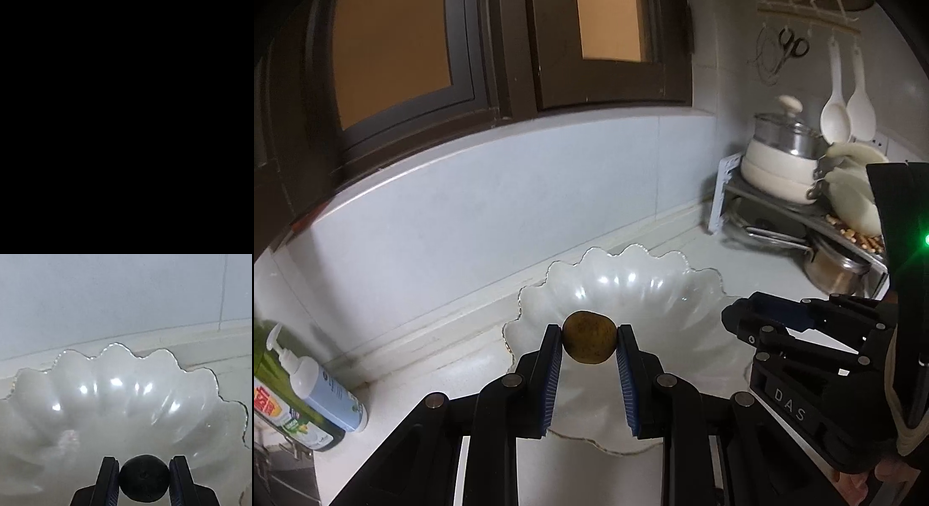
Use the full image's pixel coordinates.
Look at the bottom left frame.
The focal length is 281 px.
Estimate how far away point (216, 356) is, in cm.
42.4
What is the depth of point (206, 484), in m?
0.25
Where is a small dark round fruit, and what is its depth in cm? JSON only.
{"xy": [144, 478], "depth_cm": 11.2}
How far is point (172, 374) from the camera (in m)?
0.33
